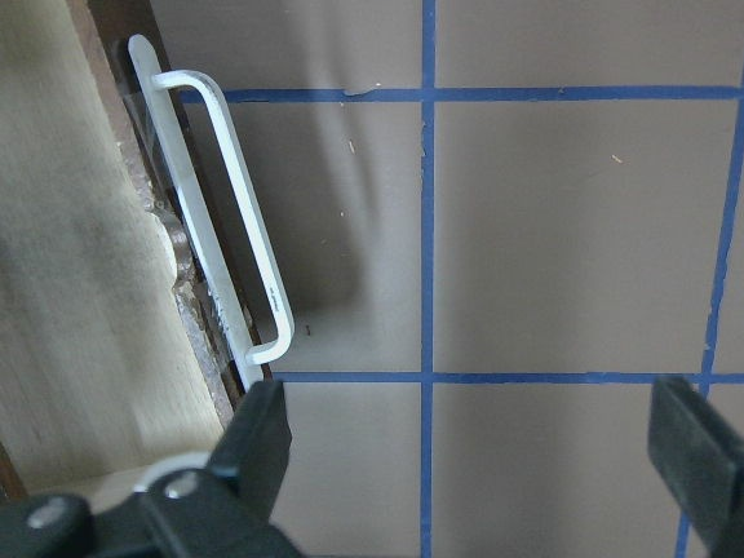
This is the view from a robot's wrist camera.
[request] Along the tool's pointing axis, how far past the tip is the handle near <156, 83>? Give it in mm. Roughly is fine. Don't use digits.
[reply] One hundred sixty-four millimetres.
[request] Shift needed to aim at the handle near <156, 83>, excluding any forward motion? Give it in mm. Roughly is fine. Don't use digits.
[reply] One hundred fifty millimetres to the left, eighty-nine millimetres up.
